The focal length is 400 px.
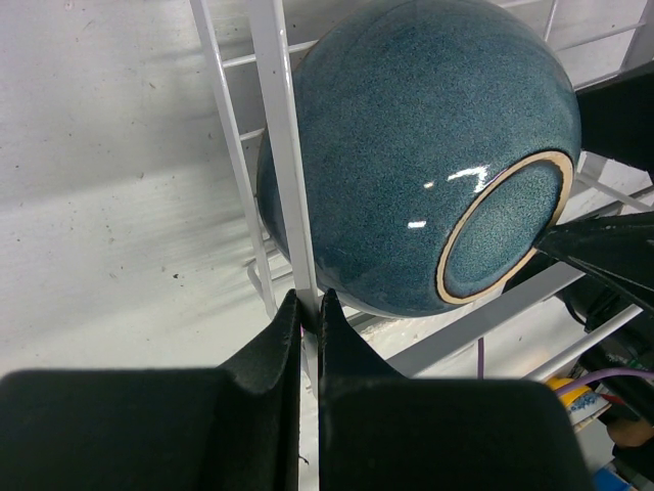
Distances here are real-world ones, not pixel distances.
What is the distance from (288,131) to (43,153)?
116mm

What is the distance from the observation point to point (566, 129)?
0.129 meters

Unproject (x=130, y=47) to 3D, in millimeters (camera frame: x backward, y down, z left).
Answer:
(-147, -75, 76)

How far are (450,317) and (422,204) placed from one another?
1.012 ft

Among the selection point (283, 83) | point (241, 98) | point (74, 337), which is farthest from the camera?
point (74, 337)

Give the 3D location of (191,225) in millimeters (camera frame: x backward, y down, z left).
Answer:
(-203, -12, 73)

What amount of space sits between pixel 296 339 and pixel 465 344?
115 mm

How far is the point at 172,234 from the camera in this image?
0.201 m

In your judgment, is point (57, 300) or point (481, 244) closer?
point (481, 244)

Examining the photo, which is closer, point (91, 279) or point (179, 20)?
point (179, 20)

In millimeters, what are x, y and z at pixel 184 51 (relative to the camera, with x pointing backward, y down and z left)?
(-157, -78, 59)

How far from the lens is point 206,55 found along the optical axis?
0.160m

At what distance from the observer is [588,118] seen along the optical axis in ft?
0.696

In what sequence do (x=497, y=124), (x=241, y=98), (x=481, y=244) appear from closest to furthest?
(x=497, y=124) → (x=481, y=244) → (x=241, y=98)

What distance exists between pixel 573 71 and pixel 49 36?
0.322 metres

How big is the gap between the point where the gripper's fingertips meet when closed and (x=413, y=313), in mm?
38

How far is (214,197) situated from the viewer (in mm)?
201

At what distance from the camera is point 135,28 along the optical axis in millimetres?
144

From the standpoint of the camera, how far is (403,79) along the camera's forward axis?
0.116 metres

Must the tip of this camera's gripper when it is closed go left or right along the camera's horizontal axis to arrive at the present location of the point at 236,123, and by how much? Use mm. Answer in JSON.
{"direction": "left", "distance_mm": 37}

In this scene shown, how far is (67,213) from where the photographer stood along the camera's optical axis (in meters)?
0.169

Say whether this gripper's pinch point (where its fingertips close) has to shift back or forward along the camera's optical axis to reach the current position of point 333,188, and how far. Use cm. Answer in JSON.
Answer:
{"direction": "back", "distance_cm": 2.6}

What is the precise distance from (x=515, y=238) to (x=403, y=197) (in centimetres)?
5.5

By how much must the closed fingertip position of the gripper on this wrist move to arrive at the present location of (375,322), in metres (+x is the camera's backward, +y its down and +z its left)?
(-0.193, 0.039, -0.044)

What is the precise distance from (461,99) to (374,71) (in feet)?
0.088

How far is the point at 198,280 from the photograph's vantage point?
226 millimetres

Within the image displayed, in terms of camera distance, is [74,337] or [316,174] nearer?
[316,174]
